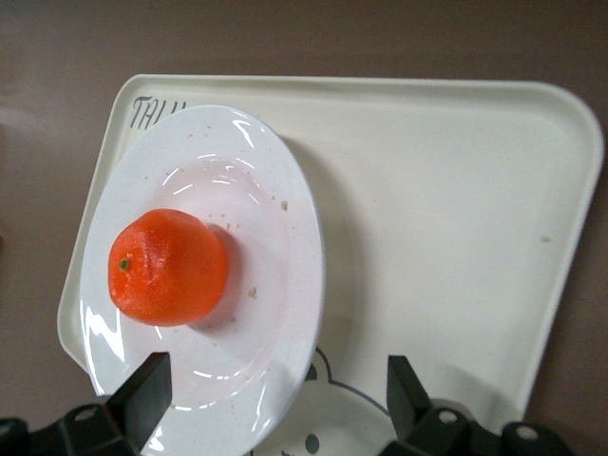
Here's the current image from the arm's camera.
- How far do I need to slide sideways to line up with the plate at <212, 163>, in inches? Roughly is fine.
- 2 in to the left
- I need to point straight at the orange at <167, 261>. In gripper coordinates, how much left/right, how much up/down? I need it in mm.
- 67 mm to the left and 37 mm up
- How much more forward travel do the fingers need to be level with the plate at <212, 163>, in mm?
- roughly 98 mm
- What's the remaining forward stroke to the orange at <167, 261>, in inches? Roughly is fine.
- roughly 2 in
